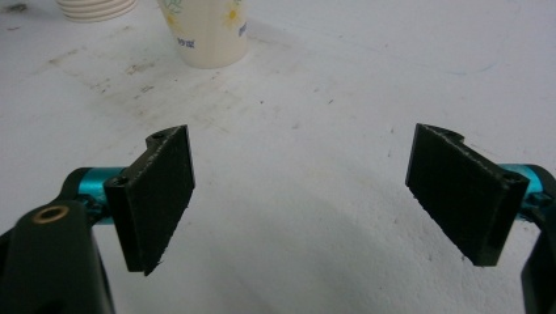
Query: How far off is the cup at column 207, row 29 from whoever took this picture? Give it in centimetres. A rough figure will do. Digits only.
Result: 19
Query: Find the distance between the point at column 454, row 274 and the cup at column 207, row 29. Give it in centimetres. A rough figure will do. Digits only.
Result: 19
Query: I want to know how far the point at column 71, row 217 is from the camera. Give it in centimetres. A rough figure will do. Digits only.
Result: 6
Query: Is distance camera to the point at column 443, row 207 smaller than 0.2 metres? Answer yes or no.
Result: yes
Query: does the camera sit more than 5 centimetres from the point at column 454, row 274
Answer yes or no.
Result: yes
